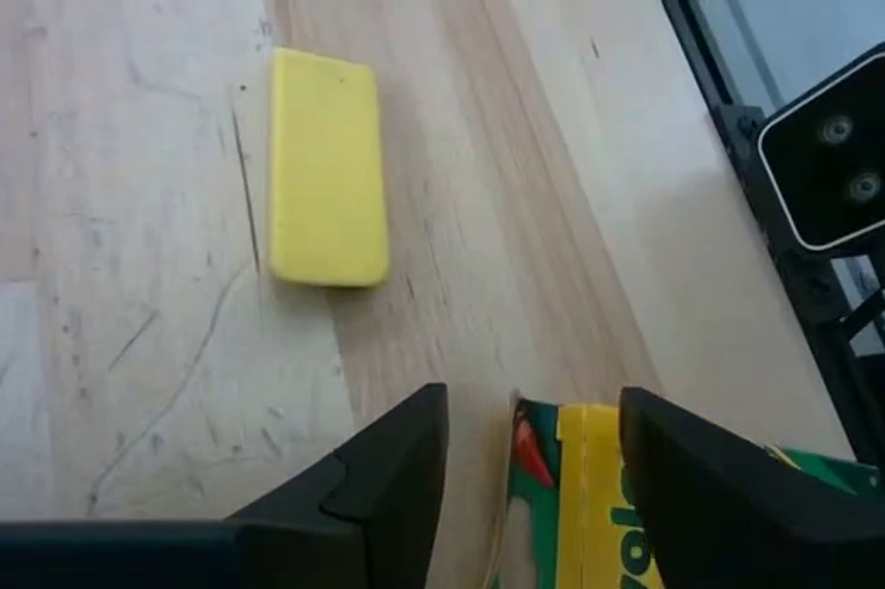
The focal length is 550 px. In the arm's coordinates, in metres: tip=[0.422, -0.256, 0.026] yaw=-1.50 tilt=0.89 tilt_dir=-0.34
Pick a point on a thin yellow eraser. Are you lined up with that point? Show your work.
Thin yellow eraser: at (329, 215)
Spot straight below the gripper: (523, 412)
Offset right in the image ≈ -0.044 m
Offset up in the image ≈ 0.031 m
Image right, in the arm's axes = (cos(yaw), sin(yaw)) = (cos(-1.50), sin(-1.50)) = (0.071, -0.997)
Image up, in the arm's axes = (-sin(yaw), cos(yaw)) = (0.997, 0.071)
Move = offset right · image right + offset up · image up = -0.044 · (0.071, -0.997) + 0.031 · (0.997, 0.071) = (0.028, 0.046) m
Target = tip + move = (0.422, -0.256) + (0.028, 0.046) = (0.450, -0.210) m
Distance to move = √(0.028² + 0.046²) = 0.054 m
Lined up (within 0.02 m)? 0.054 ≥ 0.02, so no
